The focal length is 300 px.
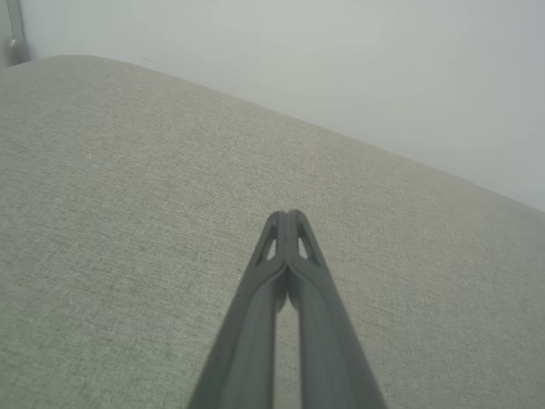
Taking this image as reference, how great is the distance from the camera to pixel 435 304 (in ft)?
0.77

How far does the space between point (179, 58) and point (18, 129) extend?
44.6 centimetres

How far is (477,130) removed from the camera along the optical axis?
0.60 m

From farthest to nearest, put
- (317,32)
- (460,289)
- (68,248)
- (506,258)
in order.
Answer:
(317,32) > (506,258) > (460,289) > (68,248)

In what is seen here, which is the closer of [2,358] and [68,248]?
[2,358]

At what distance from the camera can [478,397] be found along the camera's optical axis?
189 mm

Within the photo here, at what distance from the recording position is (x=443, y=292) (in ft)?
0.81

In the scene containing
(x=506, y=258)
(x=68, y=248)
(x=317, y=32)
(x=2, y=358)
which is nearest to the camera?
(x=2, y=358)

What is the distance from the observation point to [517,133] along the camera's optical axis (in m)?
0.59

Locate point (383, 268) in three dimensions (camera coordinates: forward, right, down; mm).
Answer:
(249, 94, 54)

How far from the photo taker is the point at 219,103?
16.39 inches

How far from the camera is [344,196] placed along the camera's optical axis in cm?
31.3

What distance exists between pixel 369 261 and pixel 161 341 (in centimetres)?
16.6

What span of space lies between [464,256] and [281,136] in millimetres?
248

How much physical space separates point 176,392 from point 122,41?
708 millimetres

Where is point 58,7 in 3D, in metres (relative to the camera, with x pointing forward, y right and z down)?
(0.630, -0.442, -0.408)

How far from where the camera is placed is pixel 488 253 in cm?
30.3

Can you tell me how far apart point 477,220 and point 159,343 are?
371mm

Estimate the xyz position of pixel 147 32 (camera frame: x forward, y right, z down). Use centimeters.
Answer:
(62.5, -25.5, -35.2)

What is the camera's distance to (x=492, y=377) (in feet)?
0.66

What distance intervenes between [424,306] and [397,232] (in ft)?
0.26

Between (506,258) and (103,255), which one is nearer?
(103,255)

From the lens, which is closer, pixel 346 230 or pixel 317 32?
pixel 346 230
